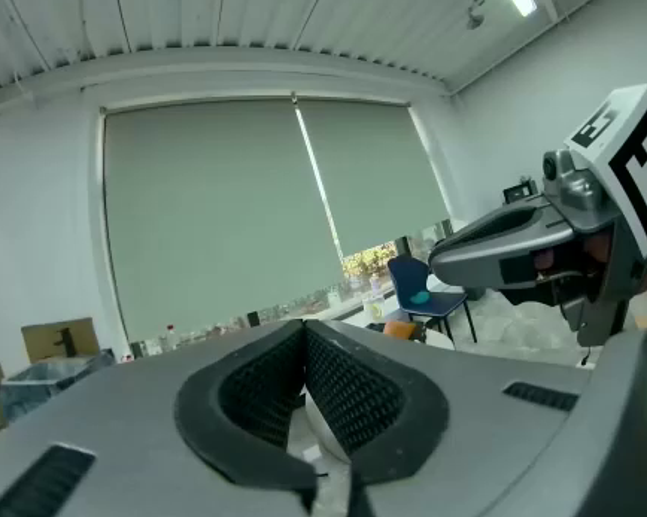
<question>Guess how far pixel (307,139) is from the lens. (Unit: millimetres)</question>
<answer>Maybe 2010 millimetres.</answer>
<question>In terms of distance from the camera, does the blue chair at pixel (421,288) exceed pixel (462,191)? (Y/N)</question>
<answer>N</answer>
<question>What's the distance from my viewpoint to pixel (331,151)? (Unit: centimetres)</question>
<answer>Somewhere near 213.2 centimetres.</answer>
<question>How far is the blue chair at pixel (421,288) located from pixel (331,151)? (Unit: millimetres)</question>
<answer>About 1617 millimetres.</answer>
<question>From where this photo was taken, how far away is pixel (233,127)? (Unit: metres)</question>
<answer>It's about 1.669 metres away.</answer>
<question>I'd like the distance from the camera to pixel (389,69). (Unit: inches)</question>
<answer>Estimated at 89.2 inches.</answer>
